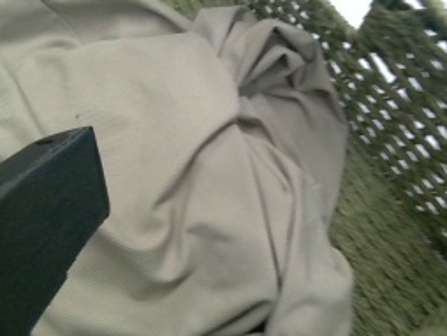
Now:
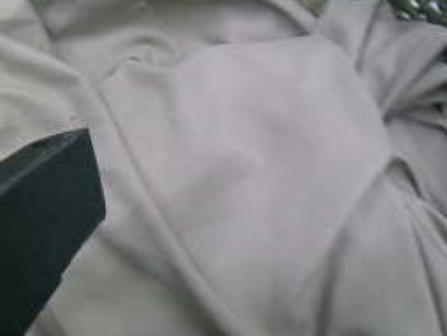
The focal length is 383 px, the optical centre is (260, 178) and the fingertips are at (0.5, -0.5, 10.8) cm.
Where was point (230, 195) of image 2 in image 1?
[110, 138]
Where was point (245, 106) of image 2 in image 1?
[126, 79]
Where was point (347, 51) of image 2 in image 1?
[211, 42]
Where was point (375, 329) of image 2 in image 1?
[215, 222]
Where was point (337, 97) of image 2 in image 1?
[197, 71]
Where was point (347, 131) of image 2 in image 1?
[203, 92]
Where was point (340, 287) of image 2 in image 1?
[192, 197]
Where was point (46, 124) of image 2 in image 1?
out of view
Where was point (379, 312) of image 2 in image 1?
[219, 211]
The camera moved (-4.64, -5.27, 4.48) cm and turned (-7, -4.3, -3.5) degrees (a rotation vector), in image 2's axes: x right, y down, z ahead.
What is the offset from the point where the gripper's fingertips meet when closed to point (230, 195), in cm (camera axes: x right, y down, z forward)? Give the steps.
Match in image 1: (110, 138)
Lens distortion: small
Without the rotation = (110, 138) rotated by (7, 4.3, 3.5) degrees = (144, 83)
Shift in y = 83 - 195 = -112 px
Pixels from centre = 83 - 178 = -95 px
Depth = (focal length * move down - pixels from centre * move ahead) / shift = (383 * (-5.27) - (-95) * 4.48) / (-112) = (-2018.41 - (-425.6)) / (-112) = -1592.81 / (-112) = 14.2 cm
Right of the camera = (x - centre x) * depth / focal length = (230 - 260) * 14.2 / 383 = -1.1 cm
Down from the camera = (y - centre y) * depth / focal length = (195 - 178) * 14.2 / 383 = 0.6 cm
From the fingertips = (right, down, depth) - fingertips = (-1.1, 0.6, 14.2) - (0.5, -0.5, 10.8) = (-1.6, 1.1, 3.4) cm
If I closed now, would that point be between the fingertips? no
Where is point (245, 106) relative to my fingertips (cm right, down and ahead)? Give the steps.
Match in image 1: (126, 79)
Lens distortion: small
Without the rotation = (126, 79) rotated by (7, 4.3, 3.5) degrees = (161, 23)
Shift in x = 161 - 245 = -84 px
Pixels from centre = 161 - 260 = -99 px
Depth = (focal length * move right - pixels from centre * move ahead) / shift = (383 * (-4.64) - (-99) * 4.48) / (-84) = (-1777.12 - (-443.52)) / (-84) = -1333.6 / (-84) = 15.9 cm
Right of the camera = (x - centre x) * depth / focal length = (245 - 260) * 15.9 / 383 = -0.6 cm
Down from the camera = (y - centre y) * depth / focal length = (106 - 178) * 15.9 / 383 = -3.0 cm
From the fingertips = (right, down, depth) - fingertips = (-0.6, -3.0, 15.9) - (0.5, -0.5, 10.8) = (-1.1, -2.5, 5.1) cm
If I closed now, would that point be between the fingertips? no
